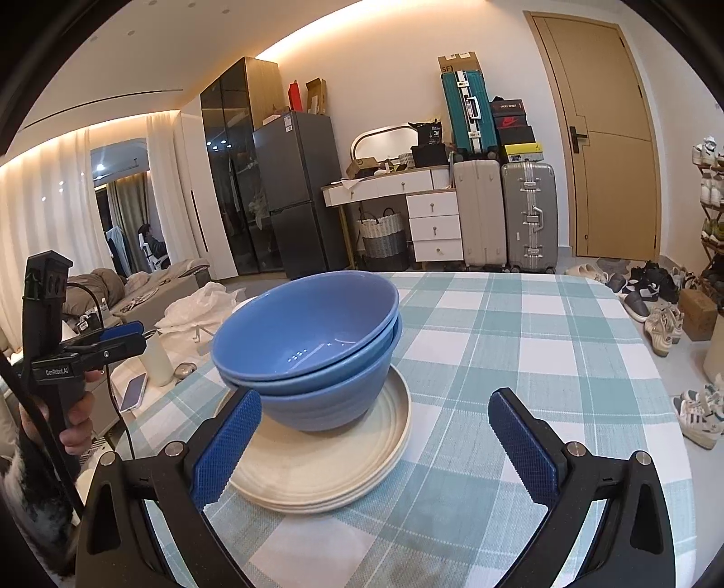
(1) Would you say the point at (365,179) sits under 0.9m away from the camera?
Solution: No
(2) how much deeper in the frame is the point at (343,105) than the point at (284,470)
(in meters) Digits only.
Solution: 1.99
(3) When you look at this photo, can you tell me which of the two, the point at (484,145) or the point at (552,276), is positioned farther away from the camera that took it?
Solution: point at (484,145)
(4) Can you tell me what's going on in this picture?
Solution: A gripper with two blue-padded fingers is held over a table where stacked bowls sit on plates, while a hand holds another device at the left and furniture, suitcases and shoes fill the room behind.
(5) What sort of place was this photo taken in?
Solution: A room in a home
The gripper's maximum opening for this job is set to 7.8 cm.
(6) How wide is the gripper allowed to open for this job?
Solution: The gripper may open to a maximum of 7.8 cm.
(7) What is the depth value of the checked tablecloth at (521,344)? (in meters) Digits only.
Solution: 0.37
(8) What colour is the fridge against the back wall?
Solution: Dark grey
